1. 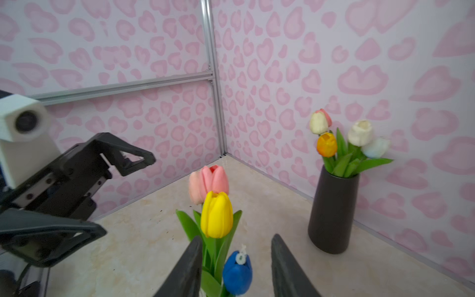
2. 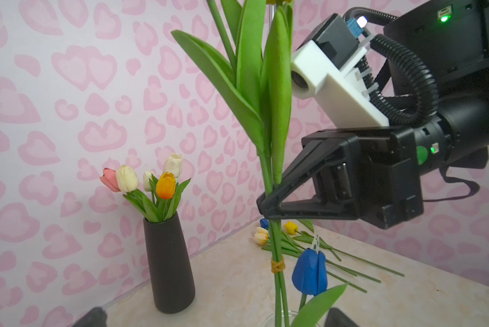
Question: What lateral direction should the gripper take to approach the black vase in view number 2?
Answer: left

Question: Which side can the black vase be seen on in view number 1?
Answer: right

